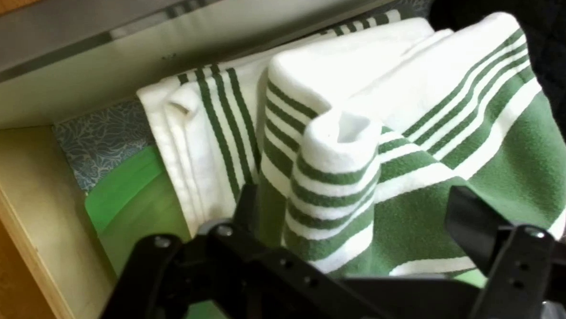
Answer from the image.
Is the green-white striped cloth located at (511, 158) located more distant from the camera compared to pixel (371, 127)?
Yes
